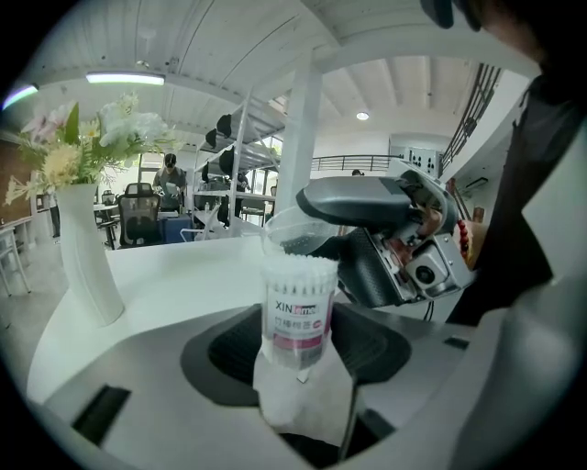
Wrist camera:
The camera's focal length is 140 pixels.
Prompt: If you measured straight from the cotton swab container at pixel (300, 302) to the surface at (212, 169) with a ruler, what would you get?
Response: 2.56 meters.

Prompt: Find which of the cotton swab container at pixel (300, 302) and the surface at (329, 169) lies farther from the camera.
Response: The surface at (329, 169).

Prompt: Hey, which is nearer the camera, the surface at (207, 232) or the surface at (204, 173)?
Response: The surface at (207, 232).

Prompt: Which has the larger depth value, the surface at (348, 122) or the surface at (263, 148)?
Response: The surface at (348, 122).

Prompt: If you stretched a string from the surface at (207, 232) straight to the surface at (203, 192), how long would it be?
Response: 0.98 meters.

